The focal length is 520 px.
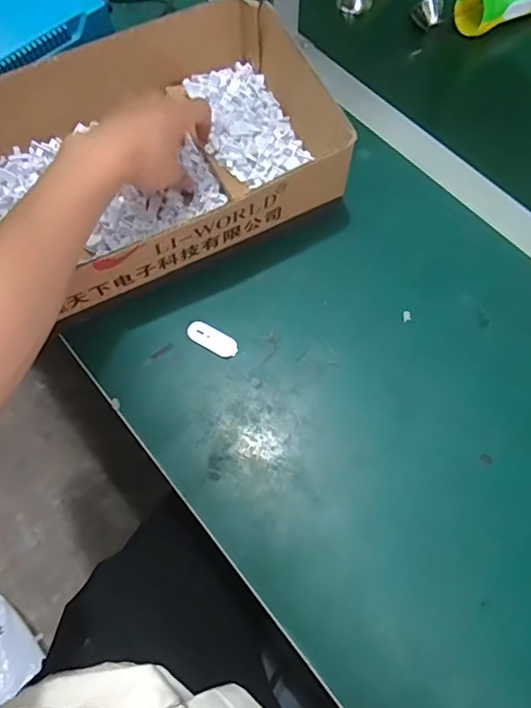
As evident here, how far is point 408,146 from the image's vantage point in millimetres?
573

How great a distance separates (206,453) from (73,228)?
20.3 cm

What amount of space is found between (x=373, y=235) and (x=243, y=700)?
465 mm

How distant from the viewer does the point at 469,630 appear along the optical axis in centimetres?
37.8

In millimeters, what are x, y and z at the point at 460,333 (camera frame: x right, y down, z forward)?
(177, -18, 476)

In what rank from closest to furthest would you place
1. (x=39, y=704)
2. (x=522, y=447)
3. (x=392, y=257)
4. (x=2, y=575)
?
(x=39, y=704), (x=522, y=447), (x=392, y=257), (x=2, y=575)

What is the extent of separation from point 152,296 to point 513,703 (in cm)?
43.7

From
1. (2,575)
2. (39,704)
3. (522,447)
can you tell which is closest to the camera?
(39,704)

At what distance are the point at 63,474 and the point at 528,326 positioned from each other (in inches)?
39.25

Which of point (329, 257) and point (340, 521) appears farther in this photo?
point (329, 257)

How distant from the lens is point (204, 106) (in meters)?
0.498

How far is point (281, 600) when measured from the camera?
1.274 feet

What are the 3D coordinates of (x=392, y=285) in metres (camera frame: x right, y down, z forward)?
(0.120, -0.065, 0.500)

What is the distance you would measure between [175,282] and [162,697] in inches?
13.83

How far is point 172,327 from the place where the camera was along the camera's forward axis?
48.1cm

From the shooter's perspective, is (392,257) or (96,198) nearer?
(96,198)

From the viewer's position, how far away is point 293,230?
52.7 cm

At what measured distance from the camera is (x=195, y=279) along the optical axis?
500 mm

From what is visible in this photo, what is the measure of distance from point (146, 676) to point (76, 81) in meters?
0.551

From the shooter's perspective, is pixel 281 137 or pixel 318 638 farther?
pixel 281 137

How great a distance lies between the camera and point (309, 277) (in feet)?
1.656

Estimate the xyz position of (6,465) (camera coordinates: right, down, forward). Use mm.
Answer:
(-592, 256, 1158)

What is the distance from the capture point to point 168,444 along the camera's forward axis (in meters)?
0.436
